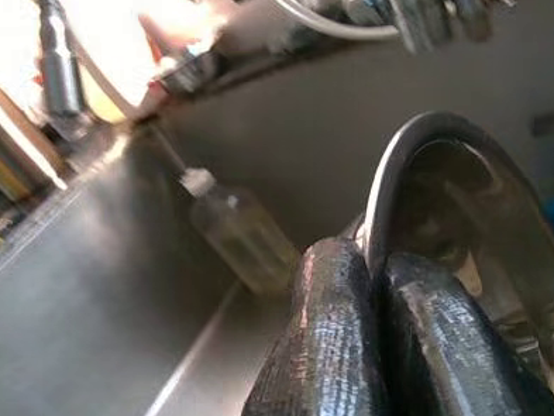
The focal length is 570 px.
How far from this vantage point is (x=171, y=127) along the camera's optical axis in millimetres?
612

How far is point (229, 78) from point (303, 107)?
0.275 ft

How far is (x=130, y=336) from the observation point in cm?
56.8

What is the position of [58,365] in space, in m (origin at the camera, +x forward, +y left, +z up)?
(0.517, 0.199, -0.144)

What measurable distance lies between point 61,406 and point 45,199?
200 mm

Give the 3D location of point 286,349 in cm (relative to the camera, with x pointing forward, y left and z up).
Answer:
(6.6, -0.1, -1.7)

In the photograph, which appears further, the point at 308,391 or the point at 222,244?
the point at 222,244

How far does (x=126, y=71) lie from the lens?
59.5 centimetres

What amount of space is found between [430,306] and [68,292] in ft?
1.689

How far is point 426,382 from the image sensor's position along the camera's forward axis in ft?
0.209

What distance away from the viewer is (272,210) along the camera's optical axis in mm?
600

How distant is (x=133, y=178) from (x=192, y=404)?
9.41 inches

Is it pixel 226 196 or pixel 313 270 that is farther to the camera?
pixel 226 196

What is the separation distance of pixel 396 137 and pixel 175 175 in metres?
0.524

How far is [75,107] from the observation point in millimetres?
317

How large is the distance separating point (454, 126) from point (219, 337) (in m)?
0.513

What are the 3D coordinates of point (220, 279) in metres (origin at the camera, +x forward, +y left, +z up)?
(0.649, 0.066, -0.083)

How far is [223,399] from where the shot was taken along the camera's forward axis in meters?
0.548

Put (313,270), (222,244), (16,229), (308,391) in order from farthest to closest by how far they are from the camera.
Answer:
(222,244), (16,229), (313,270), (308,391)

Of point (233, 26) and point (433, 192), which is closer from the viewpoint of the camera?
point (433, 192)

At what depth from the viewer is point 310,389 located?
5.9 cm

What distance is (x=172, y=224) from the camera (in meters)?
0.618

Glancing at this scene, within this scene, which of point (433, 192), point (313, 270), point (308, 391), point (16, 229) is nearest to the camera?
point (308, 391)
